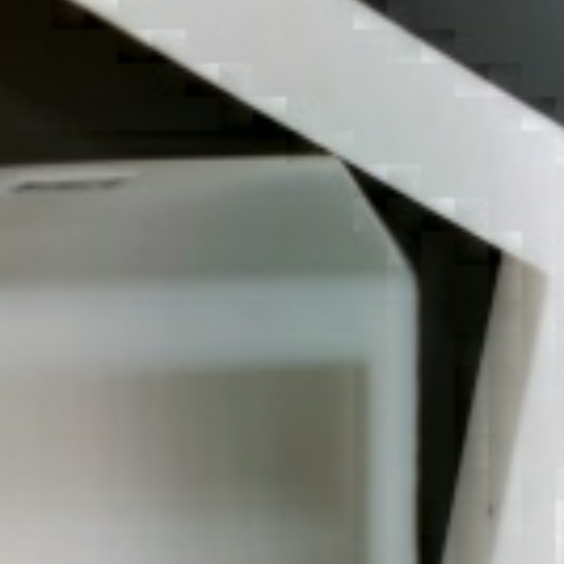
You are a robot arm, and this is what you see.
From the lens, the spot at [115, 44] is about 18 centimetres away.
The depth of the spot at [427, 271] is 19 centimetres.
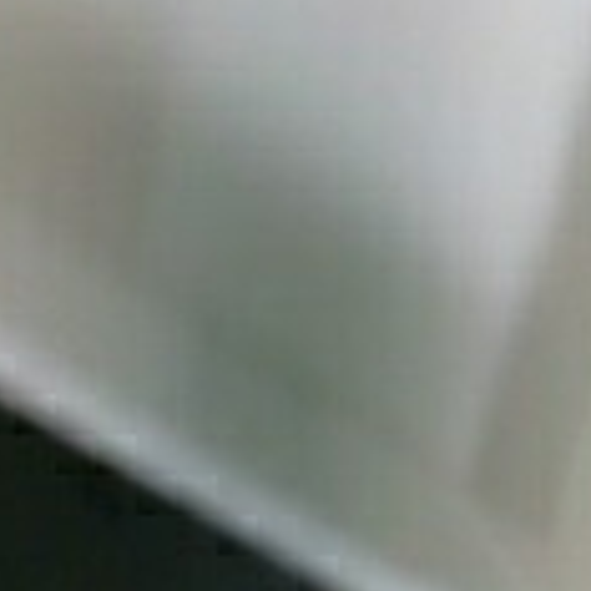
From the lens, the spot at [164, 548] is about 24 centimetres away.
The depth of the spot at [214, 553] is 24 centimetres.
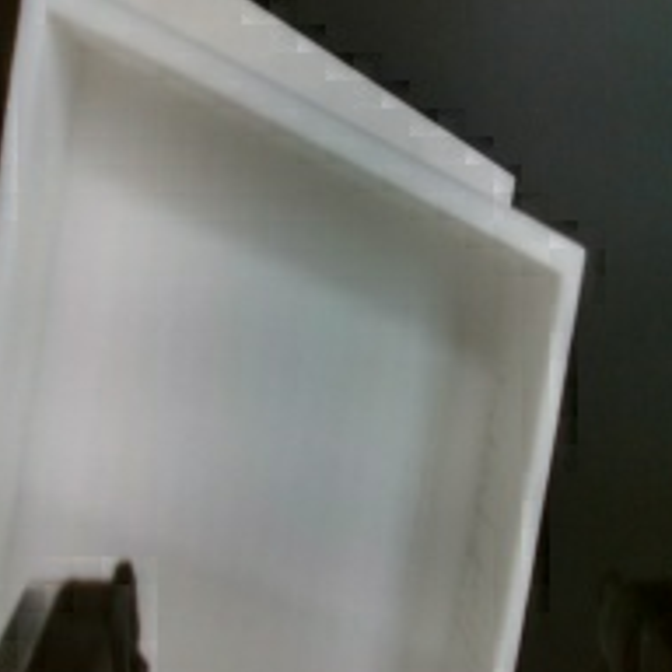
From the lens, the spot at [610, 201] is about 25 centimetres away.
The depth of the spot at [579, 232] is 25 centimetres.
